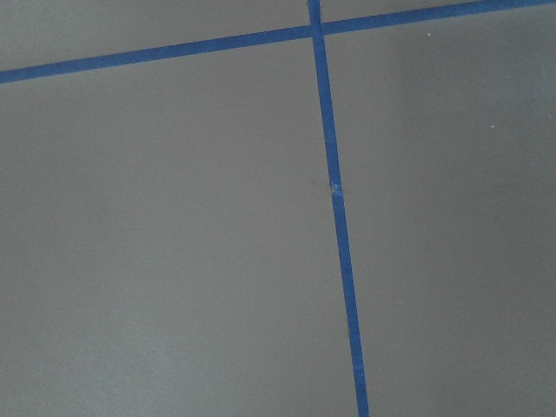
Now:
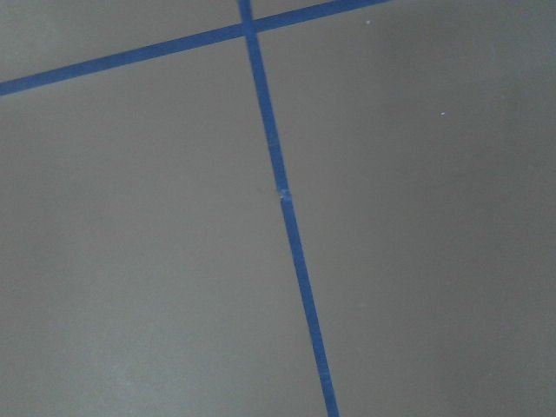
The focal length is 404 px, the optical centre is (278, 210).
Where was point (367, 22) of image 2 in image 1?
[429, 34]
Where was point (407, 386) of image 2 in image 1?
[436, 385]
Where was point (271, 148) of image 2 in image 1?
[327, 144]
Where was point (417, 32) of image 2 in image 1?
[474, 47]
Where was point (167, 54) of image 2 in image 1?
[238, 48]
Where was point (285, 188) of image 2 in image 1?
[337, 184]
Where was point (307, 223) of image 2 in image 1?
[355, 219]
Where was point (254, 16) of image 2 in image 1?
[323, 20]
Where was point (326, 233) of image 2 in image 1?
[372, 229]
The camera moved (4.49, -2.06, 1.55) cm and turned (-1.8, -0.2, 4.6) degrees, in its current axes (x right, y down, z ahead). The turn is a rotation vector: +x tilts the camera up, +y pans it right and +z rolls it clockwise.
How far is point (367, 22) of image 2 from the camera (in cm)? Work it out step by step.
Same point in image 1: (429, 34)
Lens distortion: small
Without the rotation = (429, 34) rotated by (1.8, 0.2, -4.6) degrees = (418, 7)
Parallax in x = 418 - 367 = 51 px
Pixels from centre = 418 - 278 = 140 px
Depth = (focal length × move right - pixels from centre × move ahead) / parallax = (404 × 4.49 - 140 × 1.55) / 51 = (1813.96 - 217) / 51 = 1596.96 / 51 = 31.3 cm
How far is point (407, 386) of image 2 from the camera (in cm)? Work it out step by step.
Same point in image 1: (436, 385)
Lens distortion: small
Without the rotation = (436, 385) rotated by (1.8, 0.2, -4.6) degrees = (449, 357)
Parallax in x = 449 - 407 = 42 px
Pixels from centre = 449 - 278 = 171 px
Depth = (focal length × move right - pixels from centre × move ahead) / parallax = (404 × 4.49 - 171 × 1.55) / 42 = (1813.96 - 265.05) / 42 = 1548.91 / 42 = 36.9 cm
